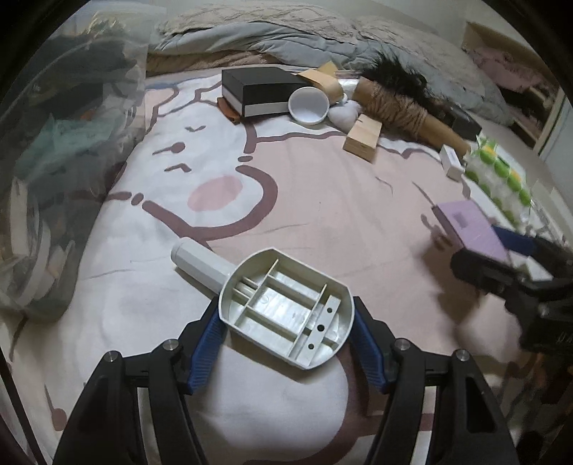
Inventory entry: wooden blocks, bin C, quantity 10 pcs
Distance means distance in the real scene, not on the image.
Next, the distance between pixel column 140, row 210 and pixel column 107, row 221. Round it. Somewhere around 4 centimetres.
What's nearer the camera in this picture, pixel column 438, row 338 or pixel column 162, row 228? Pixel column 438, row 338 is closest.
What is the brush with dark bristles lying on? On the patterned cloth
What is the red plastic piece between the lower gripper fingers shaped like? It's white, not red, and it has a rounded frame with crossbars and a handle.
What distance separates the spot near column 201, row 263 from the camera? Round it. I'd estimate 12 centimetres.
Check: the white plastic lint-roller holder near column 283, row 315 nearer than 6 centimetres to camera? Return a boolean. False
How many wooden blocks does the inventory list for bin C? The inventory lists 10 pcs of wooden blocks in bin C.
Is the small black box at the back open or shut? Shut
